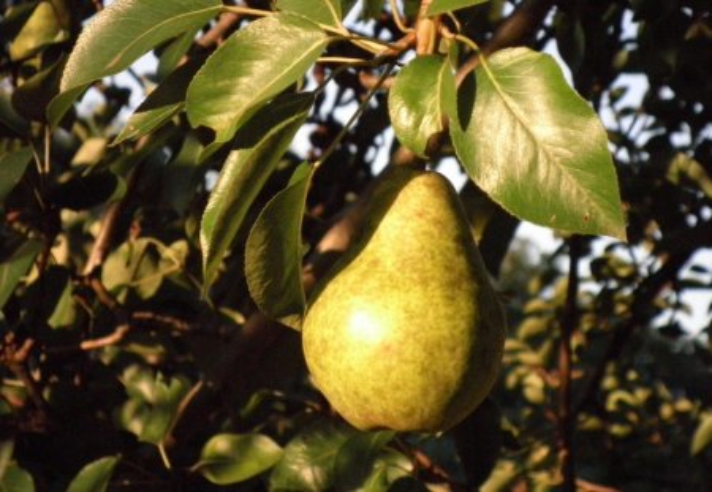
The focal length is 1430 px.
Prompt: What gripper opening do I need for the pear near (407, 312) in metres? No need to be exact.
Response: 0.07

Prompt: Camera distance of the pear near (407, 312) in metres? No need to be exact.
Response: 0.50

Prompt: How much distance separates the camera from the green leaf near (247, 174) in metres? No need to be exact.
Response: 0.49

